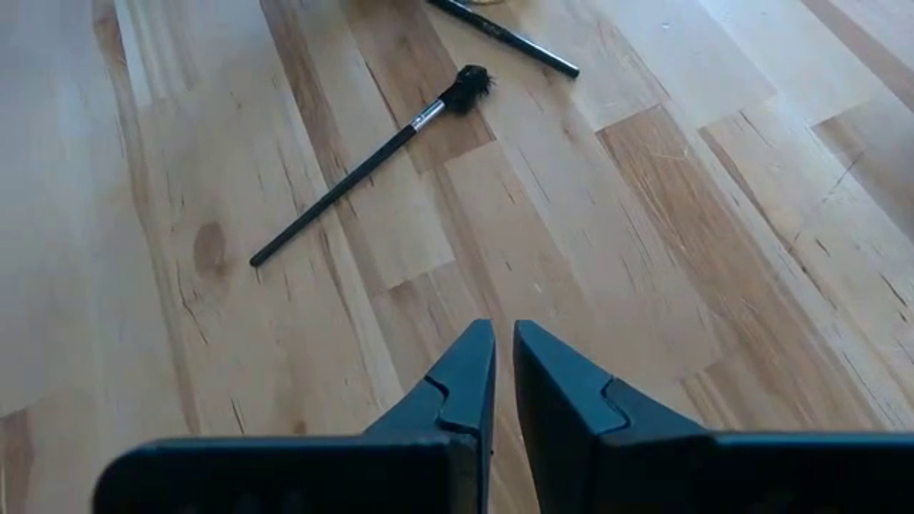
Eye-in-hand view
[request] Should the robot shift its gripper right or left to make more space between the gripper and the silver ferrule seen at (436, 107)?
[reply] right
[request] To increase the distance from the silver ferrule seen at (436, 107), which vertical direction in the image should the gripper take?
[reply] down
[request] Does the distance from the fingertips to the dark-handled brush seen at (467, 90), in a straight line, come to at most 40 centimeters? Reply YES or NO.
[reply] YES
